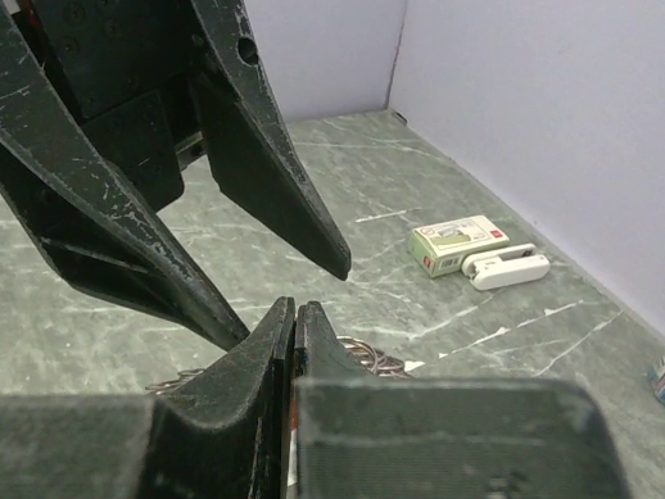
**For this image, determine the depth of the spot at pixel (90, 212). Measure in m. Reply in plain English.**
The depth is 0.137 meters.

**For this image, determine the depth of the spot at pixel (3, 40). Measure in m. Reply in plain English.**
The depth is 0.120 meters.

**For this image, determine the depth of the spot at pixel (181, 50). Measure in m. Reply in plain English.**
The depth is 0.174 meters.

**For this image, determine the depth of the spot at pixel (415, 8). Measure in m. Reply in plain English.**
The depth is 0.846 meters.

